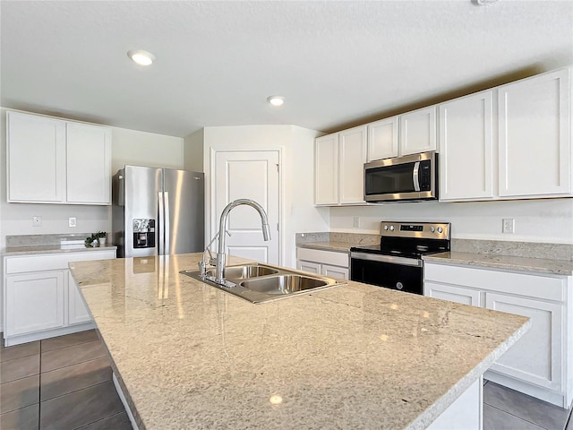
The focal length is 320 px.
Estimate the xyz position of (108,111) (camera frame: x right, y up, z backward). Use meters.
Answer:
(-1.80, 1.05, -3.21)

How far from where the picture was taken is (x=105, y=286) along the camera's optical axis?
1.40 metres

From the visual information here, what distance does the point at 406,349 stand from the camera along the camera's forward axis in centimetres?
75

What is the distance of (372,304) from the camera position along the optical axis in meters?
1.14

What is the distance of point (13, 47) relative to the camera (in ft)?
6.47

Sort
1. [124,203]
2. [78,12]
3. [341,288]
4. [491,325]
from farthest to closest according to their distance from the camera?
1. [124,203]
2. [78,12]
3. [341,288]
4. [491,325]

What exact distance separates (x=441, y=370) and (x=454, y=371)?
0.08 feet

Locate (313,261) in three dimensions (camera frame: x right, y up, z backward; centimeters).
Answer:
(30, -51, -352)

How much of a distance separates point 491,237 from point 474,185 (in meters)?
0.51

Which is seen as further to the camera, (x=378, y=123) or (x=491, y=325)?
(x=378, y=123)

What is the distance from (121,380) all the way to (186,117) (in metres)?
3.19

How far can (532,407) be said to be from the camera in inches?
77.7

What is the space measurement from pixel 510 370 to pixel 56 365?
332 cm

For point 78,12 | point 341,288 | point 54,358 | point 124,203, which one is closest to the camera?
point 341,288

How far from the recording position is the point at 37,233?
3.31 meters

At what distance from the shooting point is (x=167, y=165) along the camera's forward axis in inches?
166

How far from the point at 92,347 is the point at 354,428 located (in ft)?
10.2

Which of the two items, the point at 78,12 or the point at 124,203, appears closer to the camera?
the point at 78,12

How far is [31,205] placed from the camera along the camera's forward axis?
328cm

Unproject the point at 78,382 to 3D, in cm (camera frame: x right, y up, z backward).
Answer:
(-147, -118, -223)

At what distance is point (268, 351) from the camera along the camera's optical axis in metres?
0.74

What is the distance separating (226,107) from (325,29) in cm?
152

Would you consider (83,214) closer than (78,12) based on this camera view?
No
